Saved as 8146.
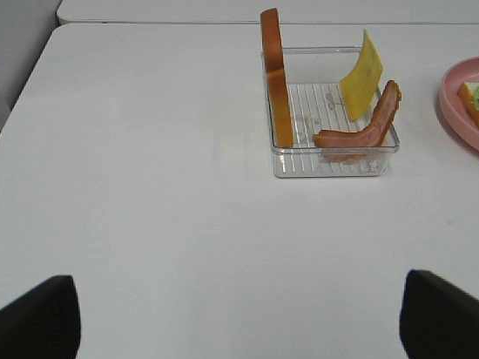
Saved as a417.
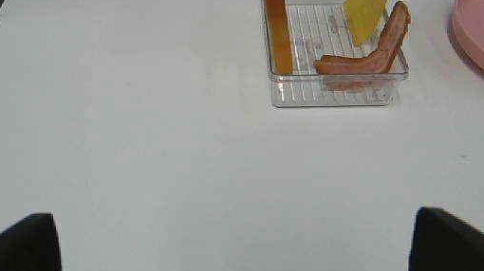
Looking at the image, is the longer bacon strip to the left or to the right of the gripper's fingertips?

right

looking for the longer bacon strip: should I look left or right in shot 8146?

right

